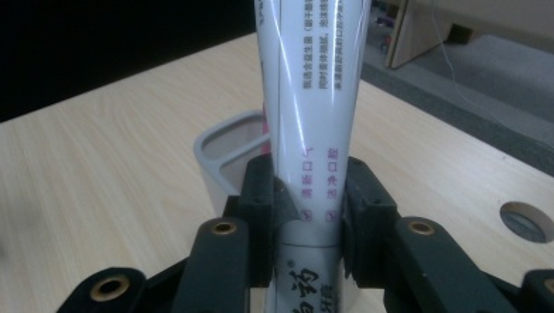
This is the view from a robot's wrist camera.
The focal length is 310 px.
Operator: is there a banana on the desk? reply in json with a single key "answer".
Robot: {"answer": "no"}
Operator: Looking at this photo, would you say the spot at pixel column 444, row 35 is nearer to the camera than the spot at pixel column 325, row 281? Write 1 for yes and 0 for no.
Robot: 0
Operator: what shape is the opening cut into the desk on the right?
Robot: it's a round hole.
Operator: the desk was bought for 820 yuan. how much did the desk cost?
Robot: 820 yuan
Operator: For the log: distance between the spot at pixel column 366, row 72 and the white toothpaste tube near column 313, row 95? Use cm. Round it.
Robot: 173 cm
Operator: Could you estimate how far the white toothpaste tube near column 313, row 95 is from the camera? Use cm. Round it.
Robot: 8 cm
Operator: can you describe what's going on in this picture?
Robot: a black gripper is holding a white tube with chinese writing on it, above a light wood-look desk. behind the tube there's a grey plastic container, and the desk has a hole in it on the right. the floor past the desk is grey, and the upper left is very dark.
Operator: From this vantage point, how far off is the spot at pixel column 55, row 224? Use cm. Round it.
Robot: 31 cm
